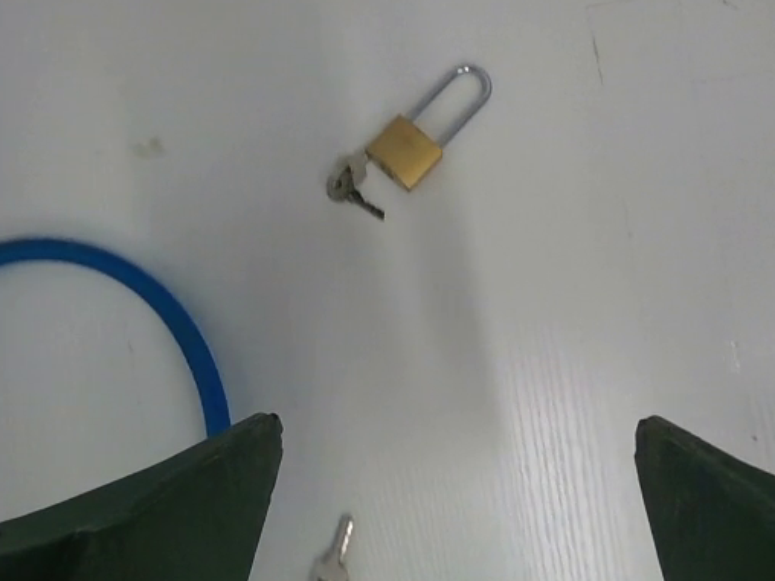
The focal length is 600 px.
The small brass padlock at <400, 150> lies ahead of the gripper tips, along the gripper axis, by 18 cm.
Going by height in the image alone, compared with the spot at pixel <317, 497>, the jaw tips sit higher.
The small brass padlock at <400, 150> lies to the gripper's left.
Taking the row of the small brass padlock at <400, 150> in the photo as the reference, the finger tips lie below it.
